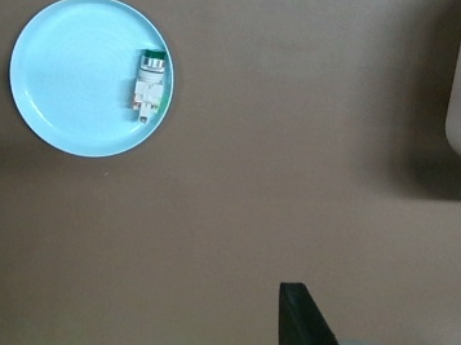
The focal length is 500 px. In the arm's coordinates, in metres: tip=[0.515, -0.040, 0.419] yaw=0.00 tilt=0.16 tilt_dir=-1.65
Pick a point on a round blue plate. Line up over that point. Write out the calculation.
Round blue plate: pixel (76, 56)
Going straight down, the gripper lands at: (160, 73)
Offset right in the image ≈ -0.097 m
Offset up in the image ≈ 0.017 m
Image right, in the arm's axes = (cos(yaw), sin(yaw)) = (cos(0.00), sin(0.00)) = (1.000, 0.000)
Image up, in the arm's axes = (-sin(yaw), cos(yaw)) = (0.000, 1.000)
Move = offset right * image right + offset up * image up = -0.097 * (1.000, 0.000) + 0.017 * (0.000, 1.000) = (-0.097, 0.017) m
New position = tip + move = (0.515, -0.040) + (-0.097, 0.017) = (0.418, -0.023) m
Distance to move = sqrt((-0.097)^2 + 0.017^2) = 0.098 m
Lined up to begin with (within 0.02 m)? 0.098 >= 0.02, so no
